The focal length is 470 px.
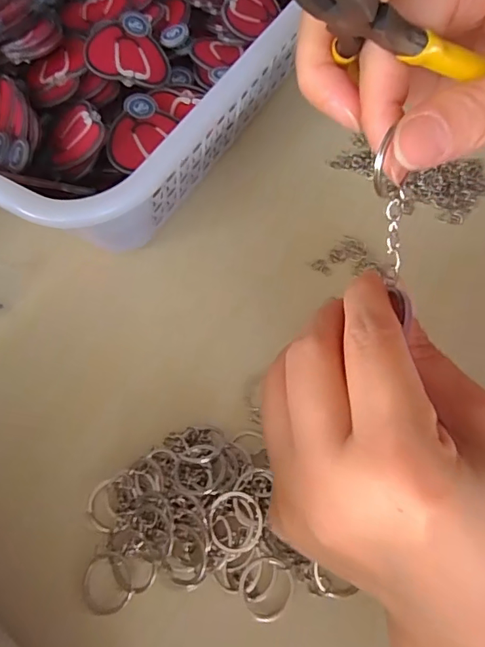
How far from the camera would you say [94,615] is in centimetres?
21.9

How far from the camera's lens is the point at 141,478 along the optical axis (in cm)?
24.3

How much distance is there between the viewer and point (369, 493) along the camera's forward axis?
0.385 feet

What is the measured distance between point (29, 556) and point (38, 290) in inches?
5.75

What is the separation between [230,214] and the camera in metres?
0.30

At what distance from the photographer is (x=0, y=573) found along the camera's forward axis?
0.728ft

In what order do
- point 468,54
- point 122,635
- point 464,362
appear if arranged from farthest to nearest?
point 464,362 → point 122,635 → point 468,54

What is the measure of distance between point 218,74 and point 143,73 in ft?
0.16

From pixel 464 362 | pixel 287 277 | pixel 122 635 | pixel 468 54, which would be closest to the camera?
pixel 468 54

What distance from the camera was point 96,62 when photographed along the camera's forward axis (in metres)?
0.28

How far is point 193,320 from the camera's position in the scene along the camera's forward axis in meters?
0.28

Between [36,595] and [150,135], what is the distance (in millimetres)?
243

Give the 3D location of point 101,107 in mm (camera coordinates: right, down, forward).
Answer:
(-89, -139, 293)

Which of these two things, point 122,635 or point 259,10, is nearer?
point 122,635

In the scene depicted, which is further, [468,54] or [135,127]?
[135,127]

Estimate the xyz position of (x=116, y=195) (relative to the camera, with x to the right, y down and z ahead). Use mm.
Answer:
(-61, -63, 225)

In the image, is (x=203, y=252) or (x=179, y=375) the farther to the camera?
(x=203, y=252)

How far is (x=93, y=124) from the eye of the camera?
27.0cm

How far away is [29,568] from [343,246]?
0.23m

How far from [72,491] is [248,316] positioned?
0.421 feet

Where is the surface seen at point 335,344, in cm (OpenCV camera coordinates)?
(2.8, 0.5, 14.1)

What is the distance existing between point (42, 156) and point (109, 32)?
92mm

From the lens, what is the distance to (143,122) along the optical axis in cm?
28.0
